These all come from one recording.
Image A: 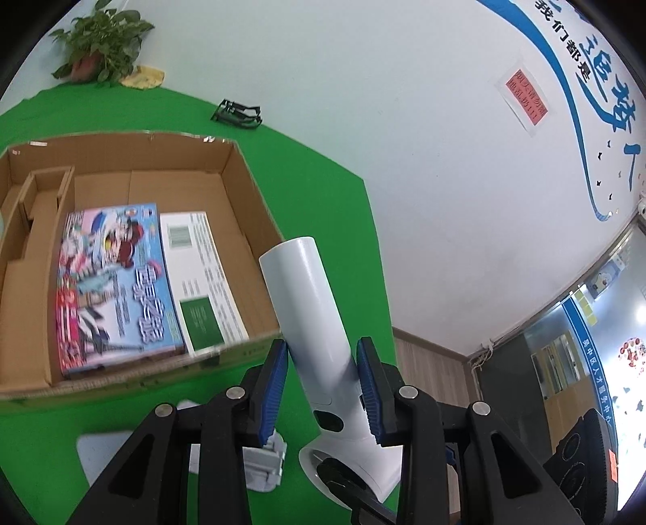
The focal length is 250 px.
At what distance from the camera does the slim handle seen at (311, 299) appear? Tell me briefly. 4.4 inches, roughly.
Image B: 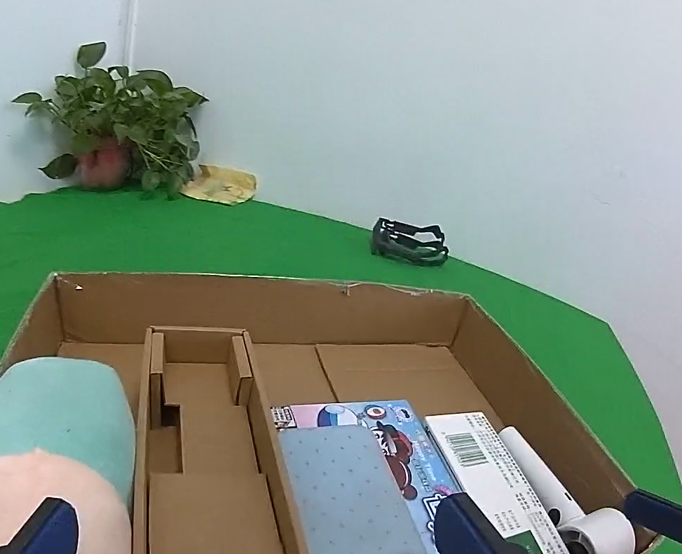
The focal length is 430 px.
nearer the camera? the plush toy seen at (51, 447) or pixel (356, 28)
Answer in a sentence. The nearer one is the plush toy seen at (51, 447).
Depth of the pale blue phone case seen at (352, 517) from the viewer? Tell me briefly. Estimated at 8.3 inches.
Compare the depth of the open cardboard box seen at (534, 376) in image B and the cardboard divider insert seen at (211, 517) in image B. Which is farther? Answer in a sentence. The open cardboard box is farther.
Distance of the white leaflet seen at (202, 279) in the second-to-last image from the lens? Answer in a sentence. The camera is 8.5 inches from the white leaflet seen at (202, 279) in the second-to-last image.
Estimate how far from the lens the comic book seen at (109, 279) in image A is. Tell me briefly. 6.4 inches.
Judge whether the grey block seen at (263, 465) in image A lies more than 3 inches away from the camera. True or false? true
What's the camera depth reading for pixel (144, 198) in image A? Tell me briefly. 10.6 inches from the camera.
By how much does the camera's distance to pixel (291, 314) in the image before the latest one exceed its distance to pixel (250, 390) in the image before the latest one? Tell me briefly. Estimated 1.3 inches.
